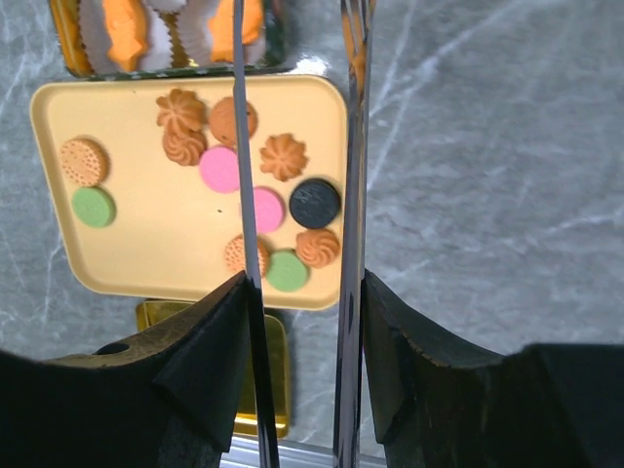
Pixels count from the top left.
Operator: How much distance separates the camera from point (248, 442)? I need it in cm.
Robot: 48.7 centimetres
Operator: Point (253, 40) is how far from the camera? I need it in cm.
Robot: 29.0 centimetres
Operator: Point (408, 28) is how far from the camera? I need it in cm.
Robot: 29.8 centimetres
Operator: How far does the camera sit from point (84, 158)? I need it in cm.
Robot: 37.1 centimetres
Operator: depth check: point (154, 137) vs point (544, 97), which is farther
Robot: point (154, 137)
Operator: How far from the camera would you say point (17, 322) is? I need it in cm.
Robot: 48.6 centimetres
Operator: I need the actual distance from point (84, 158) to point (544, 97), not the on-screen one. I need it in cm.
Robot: 41.5 centimetres
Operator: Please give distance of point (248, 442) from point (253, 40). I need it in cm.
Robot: 46.1 centimetres
